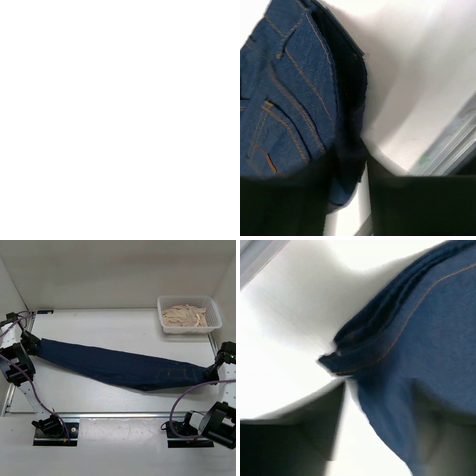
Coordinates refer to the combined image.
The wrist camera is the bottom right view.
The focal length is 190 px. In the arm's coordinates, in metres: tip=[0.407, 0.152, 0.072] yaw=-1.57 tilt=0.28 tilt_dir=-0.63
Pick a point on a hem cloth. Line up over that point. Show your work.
Hem cloth: pixel (441, 328)
Going straight down, the gripper lands at: (371, 351)
Gap right in the picture ≈ 0.070 m
Gap up in the picture ≈ 0.014 m
Picture right, in the arm's axes = (cos(yaw), sin(yaw)) = (cos(-1.57), sin(-1.57)) = (0.001, -1.000)
Picture up, in the arm's axes = (-sin(yaw), cos(yaw)) = (1.000, 0.001)
Move = gap right × picture right + gap up × picture up = 0.070 × (0.001, -1.000) + 0.014 × (1.000, 0.001) = (0.014, -0.070) m
Target = tip + move = (0.407, 0.152) + (0.014, -0.070) = (0.421, 0.082) m
Length of the move = √(0.014² + (-0.070)²) = 0.071 m
Lined up already (within 0.02 m)? 0.071 ≥ 0.02, so no
